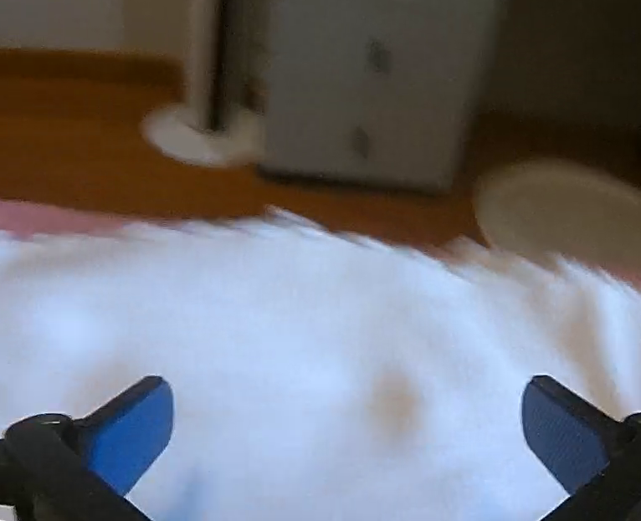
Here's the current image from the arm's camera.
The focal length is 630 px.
Need to know if the spot at (211, 69) is further from the camera than the spot at (624, 55). Answer: no
Let me check the distance from the spot at (211, 69) to the spot at (496, 127). I need it in cm. Answer: 77 centimetres
Let me know the depth of the spot at (51, 509). I need it in cm. Answer: 8 centimetres
From the camera's point of view, which is nearer: the spot at (524, 491) or the spot at (259, 293)? Answer: the spot at (524, 491)
Work out whether the spot at (496, 127) or the spot at (187, 400) is the more distant one. Answer: the spot at (496, 127)
Find the real distance, not the image one, between the spot at (624, 55) and the spot at (51, 509). I need it in cm. Answer: 176 centimetres
Give the 3D distance separating the spot at (187, 400) and the spot at (259, 293). I need it in cm. Answer: 6 centimetres
